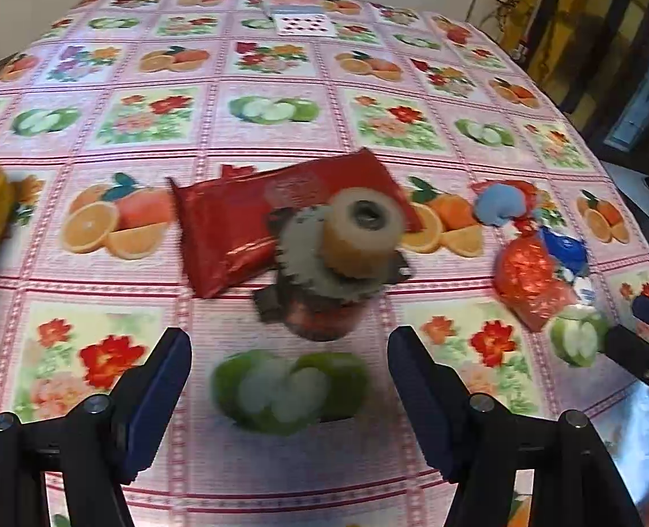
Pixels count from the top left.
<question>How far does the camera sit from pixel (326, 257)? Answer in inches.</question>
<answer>~5.8 in.</answer>
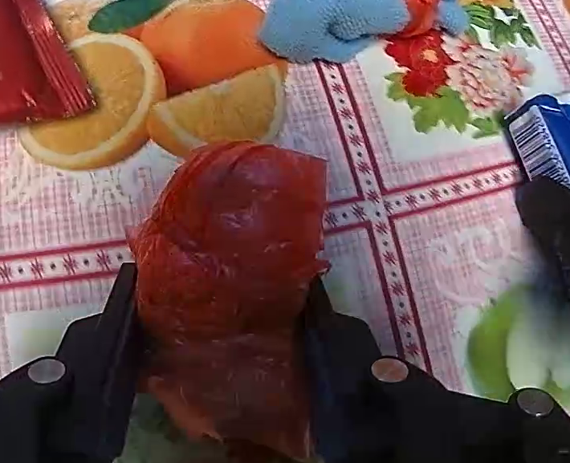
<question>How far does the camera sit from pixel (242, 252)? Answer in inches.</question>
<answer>~3.9 in.</answer>
